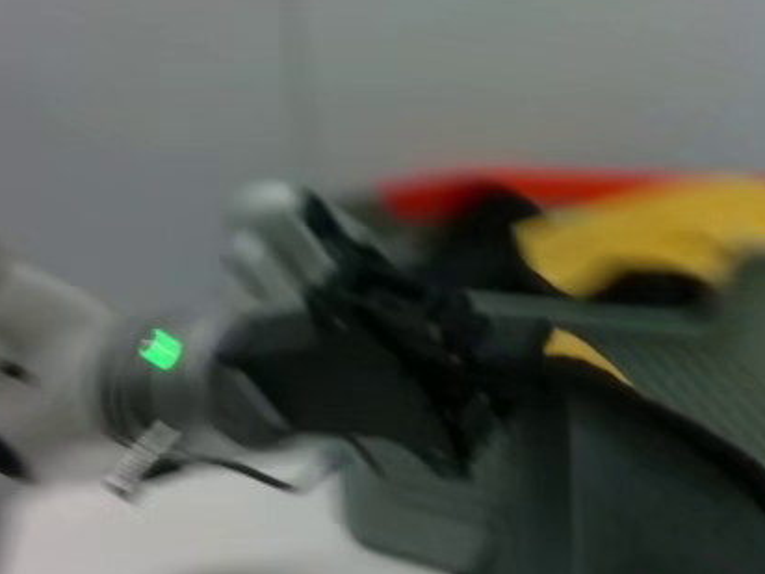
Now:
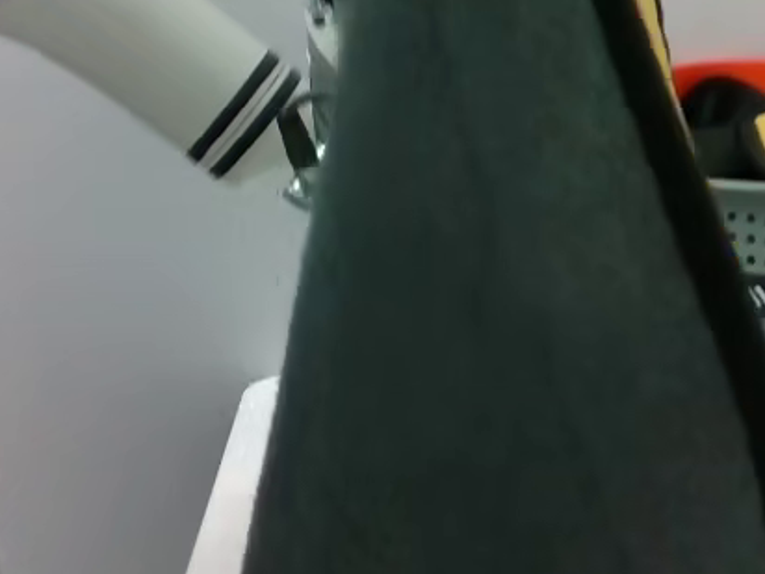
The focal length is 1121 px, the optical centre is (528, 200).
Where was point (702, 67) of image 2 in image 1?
[483, 180]
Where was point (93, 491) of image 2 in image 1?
out of view
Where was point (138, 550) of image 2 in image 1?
out of view
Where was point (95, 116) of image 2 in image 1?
out of view
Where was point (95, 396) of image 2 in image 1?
out of view
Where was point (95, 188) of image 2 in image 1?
out of view
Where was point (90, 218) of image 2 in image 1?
out of view
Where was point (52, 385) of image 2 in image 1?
out of view
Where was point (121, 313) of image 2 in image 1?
out of view
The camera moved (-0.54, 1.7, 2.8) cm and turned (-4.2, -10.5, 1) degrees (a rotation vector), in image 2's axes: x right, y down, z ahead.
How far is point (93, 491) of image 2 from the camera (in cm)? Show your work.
Match in image 1: out of view, so can't triangulate
Estimated depth: about 78.0 cm
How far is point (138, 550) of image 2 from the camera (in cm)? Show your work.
Match in image 1: out of view, so can't triangulate
Estimated depth: about 79.3 cm
